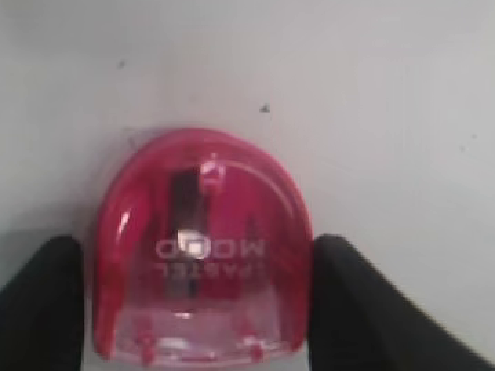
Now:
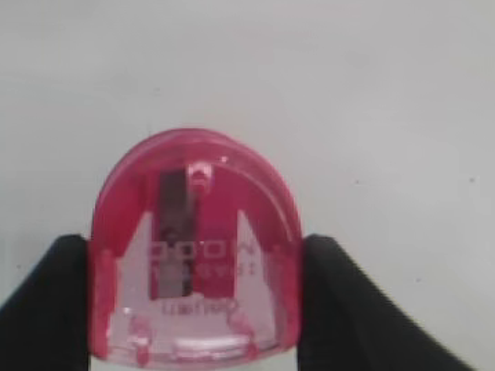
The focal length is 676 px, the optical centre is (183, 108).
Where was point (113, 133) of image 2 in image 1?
[71, 158]
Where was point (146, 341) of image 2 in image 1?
moved
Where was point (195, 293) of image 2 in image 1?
moved
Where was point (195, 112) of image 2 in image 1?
[209, 71]
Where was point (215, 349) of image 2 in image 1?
moved
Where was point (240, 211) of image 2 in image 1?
moved
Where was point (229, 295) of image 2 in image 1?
moved
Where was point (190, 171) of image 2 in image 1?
moved
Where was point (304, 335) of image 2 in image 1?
on the gripper
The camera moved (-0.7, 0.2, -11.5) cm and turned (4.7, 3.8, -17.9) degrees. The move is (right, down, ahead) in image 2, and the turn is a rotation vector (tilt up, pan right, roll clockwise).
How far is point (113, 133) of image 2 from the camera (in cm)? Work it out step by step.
Match in image 1: (71, 158)
Lens distortion: small
With the camera's turn undone = (71, 158) rotated by (-4.7, -3.8, 17.9) degrees = (5, 170)
Disparity in x = 5 - 113 = -108 px
Pixels from centre = 5 - 183 = -178 px
Depth = (focal length * move right - pixels from centre * move ahead) / disparity = (676 * (-0.7) - (-178) * (-11.5)) / (-108) = (-473.2 - 2047) / (-108) = -2520.2 / (-108) = 23.3 cm
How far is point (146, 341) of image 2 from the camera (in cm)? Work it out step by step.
Match in image 1: it moved, so can't triangulate
Estimated depth ~ 11.8 cm
